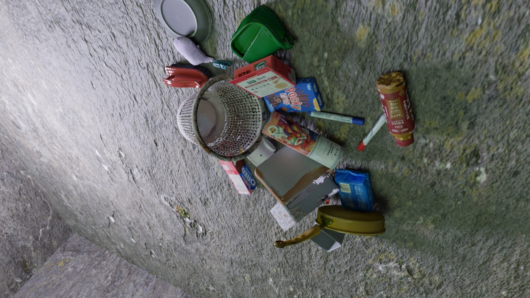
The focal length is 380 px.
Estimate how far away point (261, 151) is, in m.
1.11
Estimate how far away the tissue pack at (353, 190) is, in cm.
108.8
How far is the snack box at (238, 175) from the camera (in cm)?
130.4
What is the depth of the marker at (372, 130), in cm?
93.6
